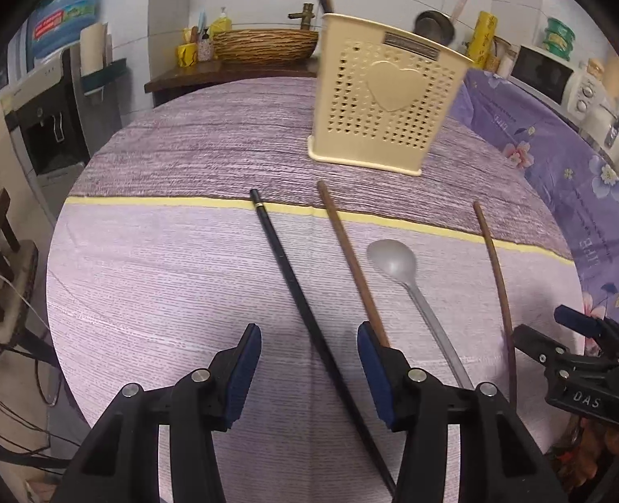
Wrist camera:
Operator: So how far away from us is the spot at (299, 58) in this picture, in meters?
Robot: 0.668 m
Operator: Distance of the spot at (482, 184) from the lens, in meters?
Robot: 0.290 m
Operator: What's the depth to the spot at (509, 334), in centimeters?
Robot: 14.4 cm
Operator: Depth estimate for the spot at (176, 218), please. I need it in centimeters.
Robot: 17.7 cm
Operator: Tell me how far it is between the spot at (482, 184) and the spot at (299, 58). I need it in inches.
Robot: 29.0 in
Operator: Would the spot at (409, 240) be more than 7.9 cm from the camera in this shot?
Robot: Yes
